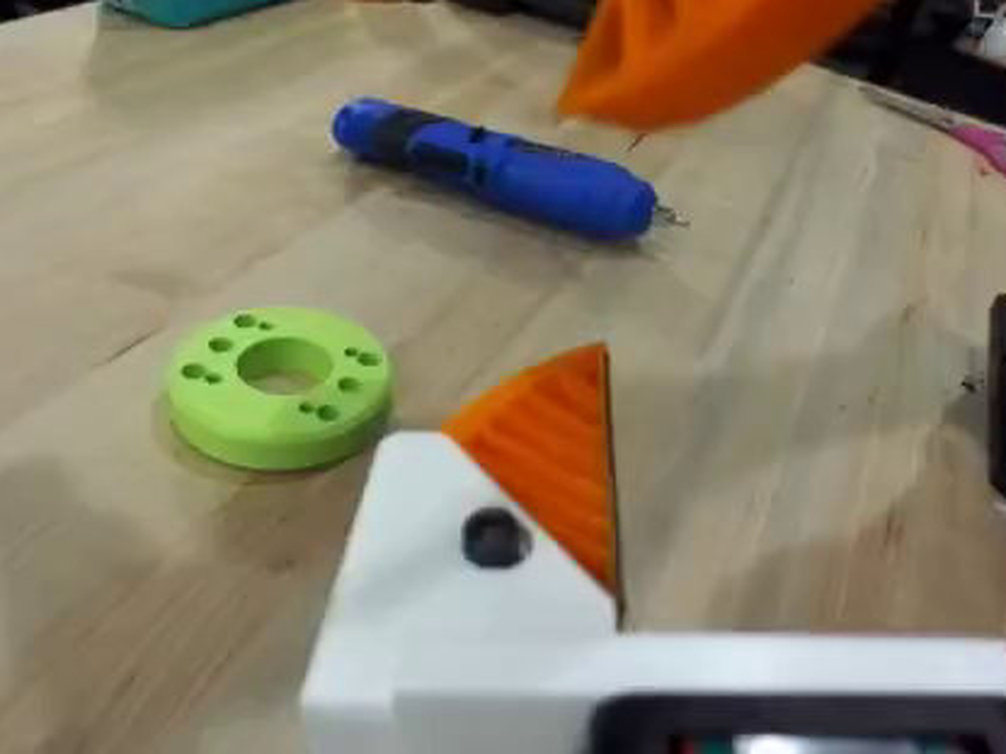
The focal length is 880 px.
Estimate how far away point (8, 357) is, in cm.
37.3
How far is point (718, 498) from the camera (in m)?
0.395
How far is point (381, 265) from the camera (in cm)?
48.4
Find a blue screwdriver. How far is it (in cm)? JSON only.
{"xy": [563, 187], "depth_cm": 53.2}
